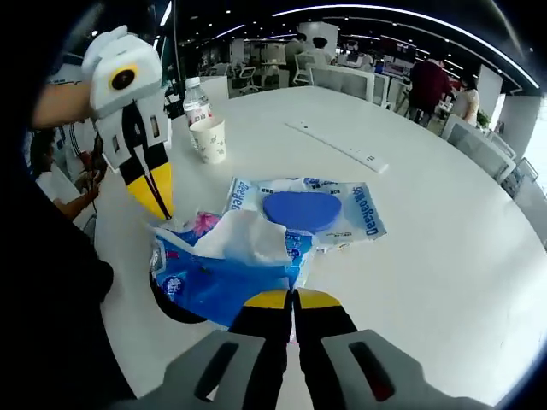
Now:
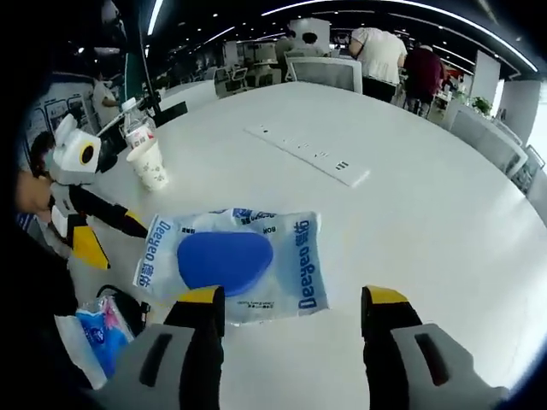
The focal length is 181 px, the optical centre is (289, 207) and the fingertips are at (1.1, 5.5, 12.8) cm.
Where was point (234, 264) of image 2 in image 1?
[316, 211]
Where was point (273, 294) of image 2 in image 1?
[348, 228]
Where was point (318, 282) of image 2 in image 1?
[377, 218]
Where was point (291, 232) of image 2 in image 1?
[351, 193]
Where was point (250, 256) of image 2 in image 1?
[326, 207]
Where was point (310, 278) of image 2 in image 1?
[371, 217]
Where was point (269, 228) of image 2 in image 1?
[335, 190]
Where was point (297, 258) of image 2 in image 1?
[358, 208]
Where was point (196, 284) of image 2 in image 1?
[287, 225]
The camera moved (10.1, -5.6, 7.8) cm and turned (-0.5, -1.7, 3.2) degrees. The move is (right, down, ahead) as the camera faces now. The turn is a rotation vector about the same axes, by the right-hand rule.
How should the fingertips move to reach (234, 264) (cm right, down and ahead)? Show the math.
Match in image 1: (316, 211)
Lens distortion: small
Without the rotation = (316, 211) rotated by (0.5, 1.7, -3.2) degrees = (322, 208)
Parallax in x = 322 - 234 = 88 px
Pixels from centre = 322 - 289 = 33 px
Depth = (focal length × move right - pixels from centre × move ahead) / parallax = (181 × 10.1 - 33 × 7.8) / 88 = (1828.1 - 257.4) / 88 = 1570.7 / 88 = 17.8 cm
Right of the camera ≈ -5.7 cm
Down from the camera ≈ 6.0 cm
From the fingertips = (right, down, depth) - fingertips = (-5.7, 6.0, 17.8) - (1.1, 5.5, 12.8) = (-6.8, 0.5, 5.0) cm
If I closed now, would that point be between the fingertips? no
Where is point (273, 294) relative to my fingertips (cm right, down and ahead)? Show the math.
Match in image 1: (348, 228)
Lens distortion: small
Without the rotation = (348, 228) rotated by (0.5, 1.7, -3.2) degrees = (355, 223)
Parallax in x = 355 - 273 = 82 px
Pixels from centre = 355 - 289 = 66 px
Depth = (focal length × move right - pixels from centre × move ahead) / parallax = (181 × 10.1 - 66 × 7.8) / 82 = (1828.1 - 514.8) / 82 = 1313.3 / 82 = 16.0 cm
Right of the camera ≈ -1.6 cm
Down from the camera ≈ 8.4 cm
From the fingertips = (right, down, depth) - fingertips = (-1.6, 8.4, 16.0) - (1.1, 5.5, 12.8) = (-2.7, 2.9, 3.2) cm
If I closed now, would that point be between the fingertips? no
